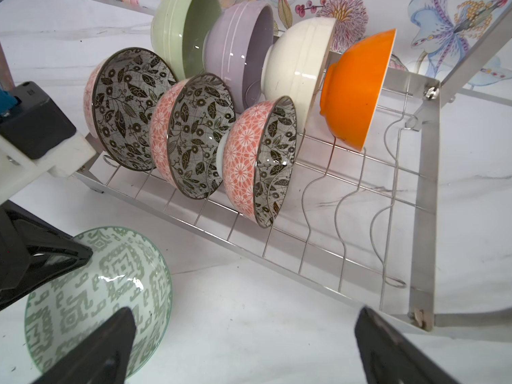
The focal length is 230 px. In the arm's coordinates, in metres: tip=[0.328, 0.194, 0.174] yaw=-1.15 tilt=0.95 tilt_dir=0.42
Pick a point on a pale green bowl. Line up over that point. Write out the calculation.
Pale green bowl: pixel (184, 19)
Where the gripper would land: (242, 318)
Offset right in the image ≈ -0.057 m
Offset up in the image ≈ 0.261 m
Image right, in the arm's axes = (cos(yaw), sin(yaw)) = (cos(-1.15), sin(-1.15)) = (0.408, -0.913)
Image up, in the arm's axes = (-sin(yaw), cos(yaw)) = (0.913, 0.408)
Move = offset right × image right + offset up × image up = -0.057 × (0.408, -0.913) + 0.261 × (0.913, 0.408) = (0.215, 0.159) m
Target = tip + move = (0.328, 0.194) + (0.215, 0.159) = (0.543, 0.353) m
Distance to move = √(0.215² + 0.159²) = 0.267 m
Lined up before the move (within 0.02 m)? 0.267 ≥ 0.02, so no
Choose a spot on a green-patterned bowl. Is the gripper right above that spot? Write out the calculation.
Green-patterned bowl: pixel (123, 278)
Where the gripper would land: (242, 318)
Offset right in the image ≈ -0.126 m
Offset up in the image ≈ 0.037 m
Image right, in the arm's axes = (cos(yaw), sin(yaw)) = (cos(-1.15), sin(-1.15)) = (0.408, -0.913)
Image up, in the arm's axes = (-sin(yaw), cos(yaw)) = (0.913, 0.408)
Move = offset right × image right + offset up × image up = -0.126 × (0.408, -0.913) + 0.037 × (0.913, 0.408) = (-0.018, 0.130) m
Target = tip + move = (0.328, 0.194) + (-0.018, 0.130) = (0.310, 0.324) m
Distance to move = √((-0.018)² + 0.130²) = 0.131 m
Lined up (within 0.02 m)? 0.131 ≥ 0.02, so no
